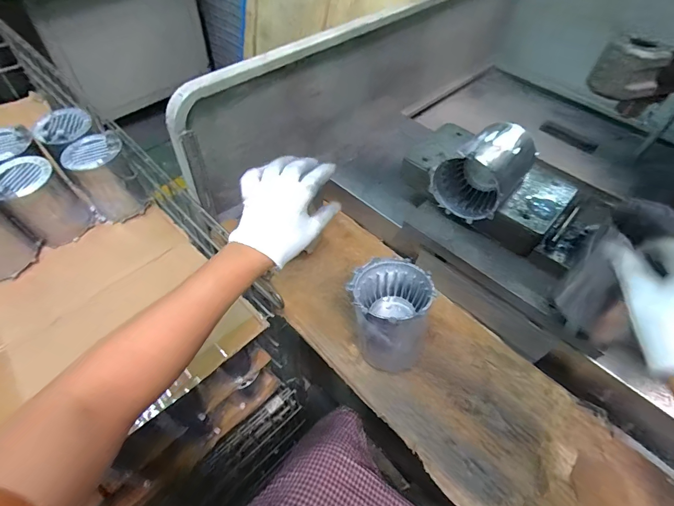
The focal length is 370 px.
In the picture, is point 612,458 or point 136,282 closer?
point 612,458

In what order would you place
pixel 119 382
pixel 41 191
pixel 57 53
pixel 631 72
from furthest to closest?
pixel 57 53 → pixel 41 191 → pixel 119 382 → pixel 631 72

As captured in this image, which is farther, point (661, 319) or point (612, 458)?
point (612, 458)

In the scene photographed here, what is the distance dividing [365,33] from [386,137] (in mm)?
178

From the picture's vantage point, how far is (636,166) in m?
0.895

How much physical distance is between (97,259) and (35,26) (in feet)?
4.594

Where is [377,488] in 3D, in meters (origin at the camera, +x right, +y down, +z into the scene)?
(0.064, 0.370, 0.585)

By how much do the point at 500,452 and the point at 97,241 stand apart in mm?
649

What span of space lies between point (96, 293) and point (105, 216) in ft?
0.499

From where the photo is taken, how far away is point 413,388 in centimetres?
47.3

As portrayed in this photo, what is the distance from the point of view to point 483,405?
0.466m

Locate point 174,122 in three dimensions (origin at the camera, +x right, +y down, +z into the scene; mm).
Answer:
(-204, -164, 467)

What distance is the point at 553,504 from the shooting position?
0.405 meters

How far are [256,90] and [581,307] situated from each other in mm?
505

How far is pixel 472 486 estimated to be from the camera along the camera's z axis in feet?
1.346

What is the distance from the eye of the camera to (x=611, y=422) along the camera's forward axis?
468mm

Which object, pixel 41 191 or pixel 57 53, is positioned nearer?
pixel 41 191

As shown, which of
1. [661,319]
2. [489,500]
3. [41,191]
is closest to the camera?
[661,319]

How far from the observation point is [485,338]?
524 millimetres

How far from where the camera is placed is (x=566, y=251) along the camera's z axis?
471 mm

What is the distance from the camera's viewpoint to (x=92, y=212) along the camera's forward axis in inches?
25.11

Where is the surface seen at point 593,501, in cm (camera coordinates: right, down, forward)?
(28.1, 27.2, 40.8)

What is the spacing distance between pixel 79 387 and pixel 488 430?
43.3 centimetres
